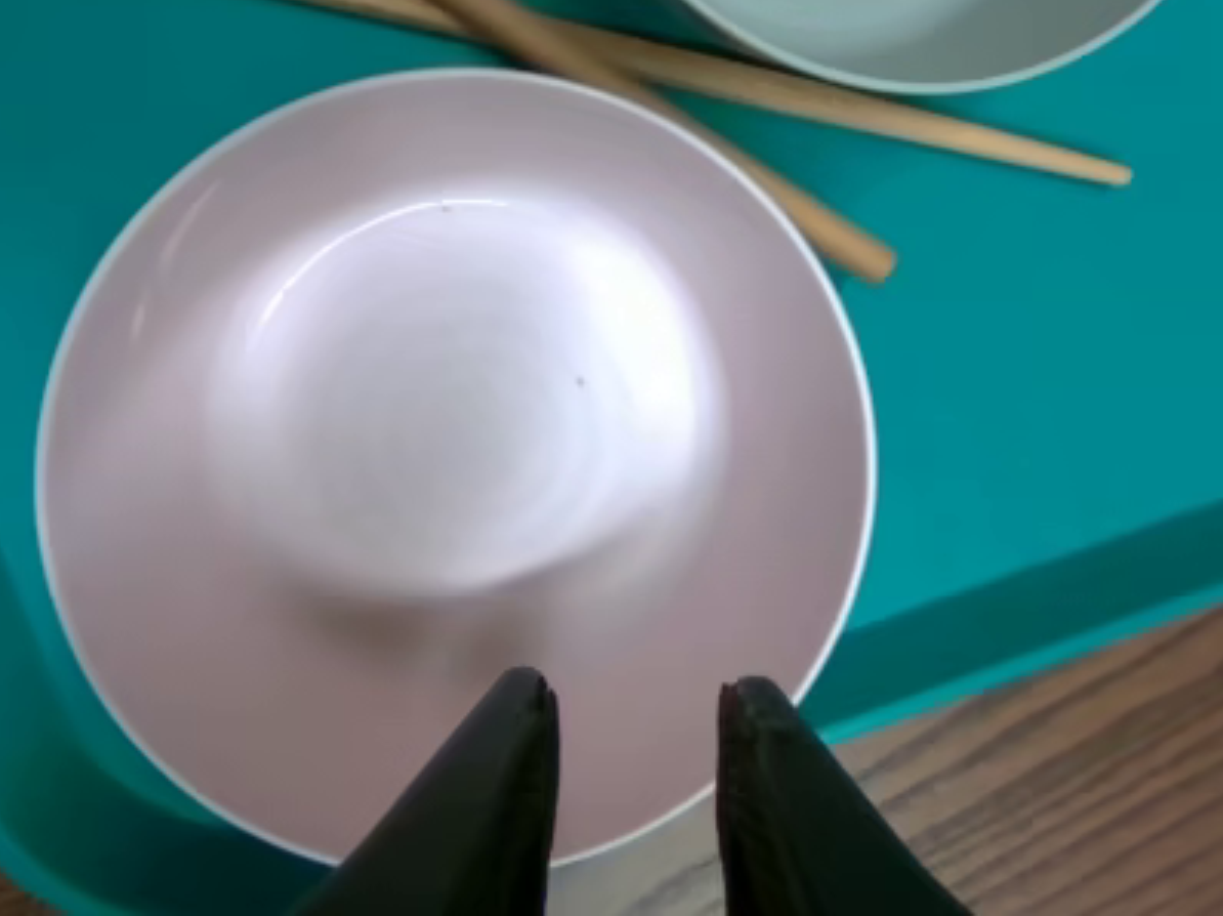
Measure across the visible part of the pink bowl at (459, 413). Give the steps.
Physical size ≈ 11.8 cm
Edge pixels: (38, 465), (874, 465)
Apparent size = 874 − 38 = 836 px
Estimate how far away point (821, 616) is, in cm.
15.5
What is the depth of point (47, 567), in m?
0.14
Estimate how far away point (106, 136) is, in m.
0.18
